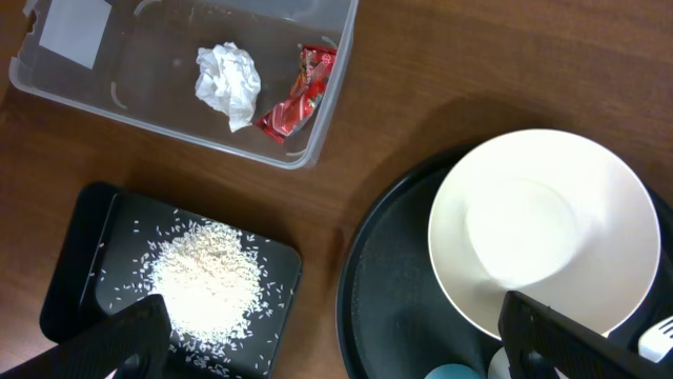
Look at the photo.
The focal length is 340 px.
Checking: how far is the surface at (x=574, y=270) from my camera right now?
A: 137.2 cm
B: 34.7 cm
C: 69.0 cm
B

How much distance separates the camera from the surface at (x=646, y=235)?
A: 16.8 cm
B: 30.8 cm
B

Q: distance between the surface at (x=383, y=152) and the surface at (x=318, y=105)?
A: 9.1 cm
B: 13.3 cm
A

